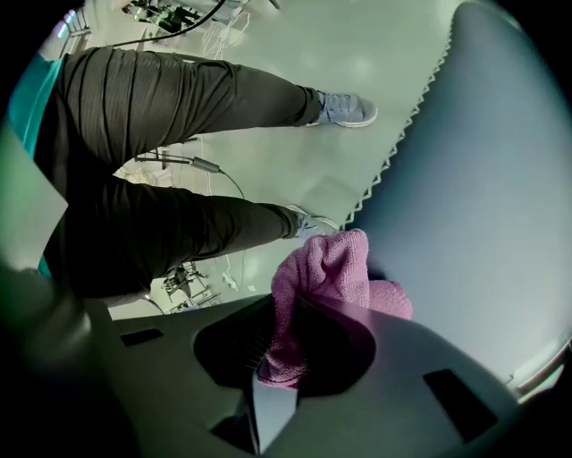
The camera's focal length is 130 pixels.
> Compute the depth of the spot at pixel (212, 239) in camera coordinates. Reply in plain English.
26.9cm.
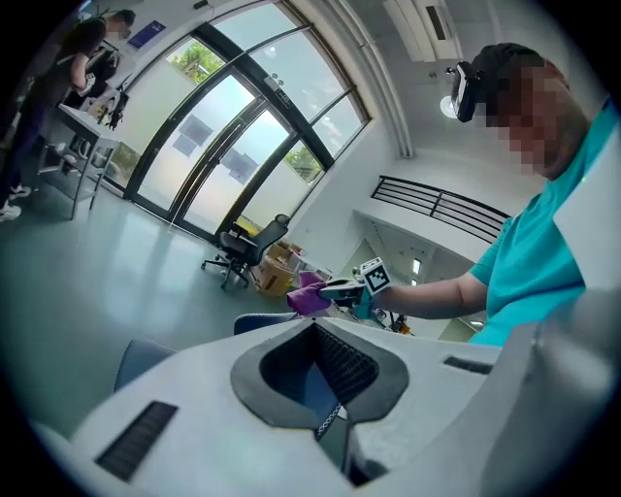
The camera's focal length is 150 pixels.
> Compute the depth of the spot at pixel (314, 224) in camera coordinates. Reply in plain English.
313.9cm.
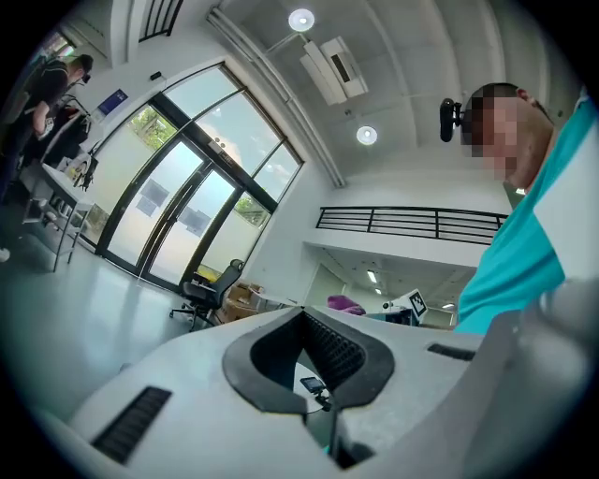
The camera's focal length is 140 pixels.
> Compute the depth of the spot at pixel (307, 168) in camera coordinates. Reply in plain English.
395.4cm.
